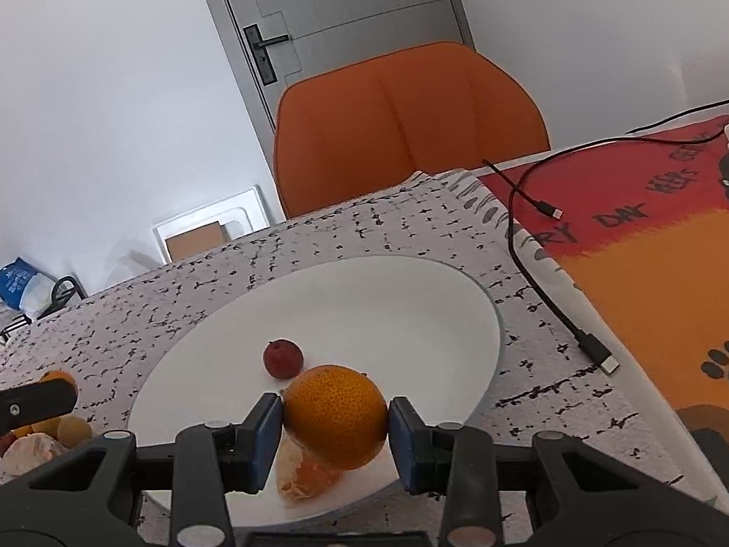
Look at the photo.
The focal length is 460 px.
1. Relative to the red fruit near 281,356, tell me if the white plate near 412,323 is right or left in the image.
right
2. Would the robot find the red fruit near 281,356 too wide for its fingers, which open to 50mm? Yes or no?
no
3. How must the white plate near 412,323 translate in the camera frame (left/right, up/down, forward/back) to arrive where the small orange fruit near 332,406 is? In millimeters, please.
left 45mm, down 13mm, back 148mm
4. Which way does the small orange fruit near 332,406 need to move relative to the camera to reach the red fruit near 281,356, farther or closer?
farther
